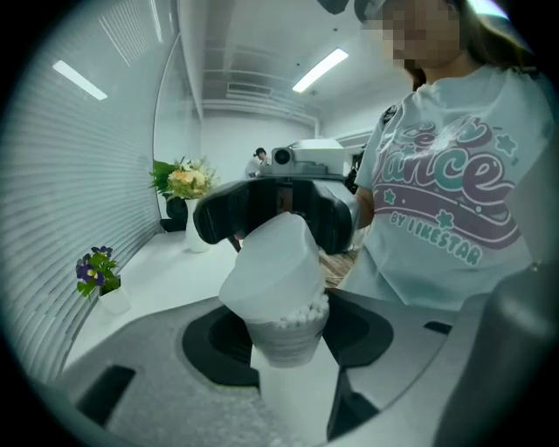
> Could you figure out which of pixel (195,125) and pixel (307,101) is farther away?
Pixel (307,101) is further.
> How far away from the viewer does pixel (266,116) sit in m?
That's 2.73 m.
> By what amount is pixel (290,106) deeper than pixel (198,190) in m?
Pixel (290,106) is farther by 2.09 m.
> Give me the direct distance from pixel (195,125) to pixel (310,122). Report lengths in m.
Approximately 2.70 m.
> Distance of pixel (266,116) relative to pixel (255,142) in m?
Around 0.78 m.
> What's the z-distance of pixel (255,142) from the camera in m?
That's 2.81 m.
